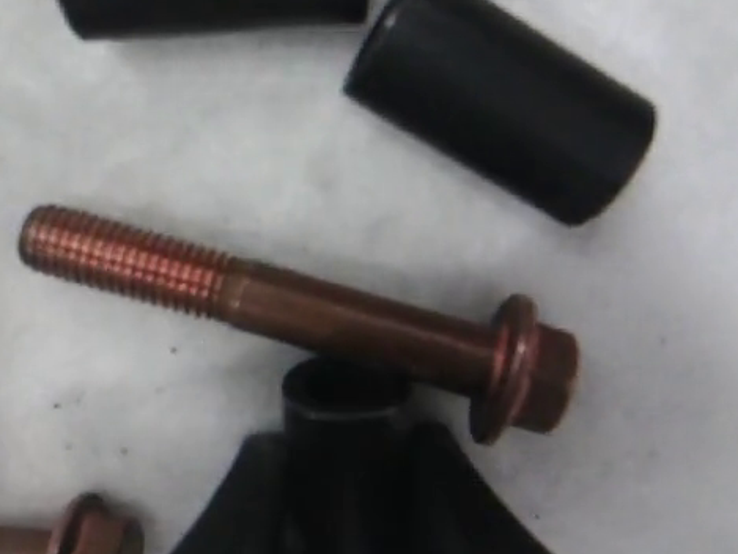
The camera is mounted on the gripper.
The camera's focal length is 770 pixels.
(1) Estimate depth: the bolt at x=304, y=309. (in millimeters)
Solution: Looks like 101 mm.
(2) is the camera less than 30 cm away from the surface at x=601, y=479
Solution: yes
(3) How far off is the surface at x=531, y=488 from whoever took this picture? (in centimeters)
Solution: Around 13.1 cm.
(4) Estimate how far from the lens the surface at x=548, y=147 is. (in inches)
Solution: Looks like 3.7 in.
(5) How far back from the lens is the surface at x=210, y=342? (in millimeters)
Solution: Its depth is about 120 mm.
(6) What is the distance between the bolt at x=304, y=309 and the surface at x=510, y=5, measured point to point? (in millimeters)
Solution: Somewhere around 50 mm.
